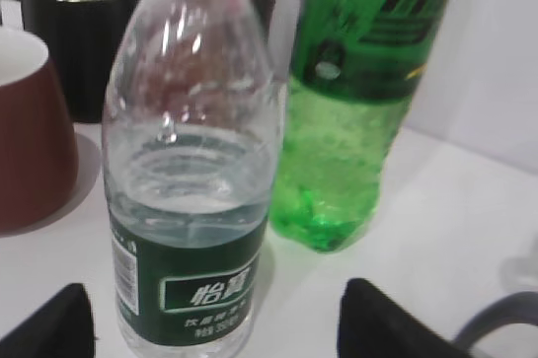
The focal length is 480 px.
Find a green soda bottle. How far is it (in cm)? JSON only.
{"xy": [350, 109], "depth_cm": 20.9}
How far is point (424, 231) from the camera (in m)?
0.28
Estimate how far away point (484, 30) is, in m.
0.32
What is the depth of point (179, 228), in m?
0.14
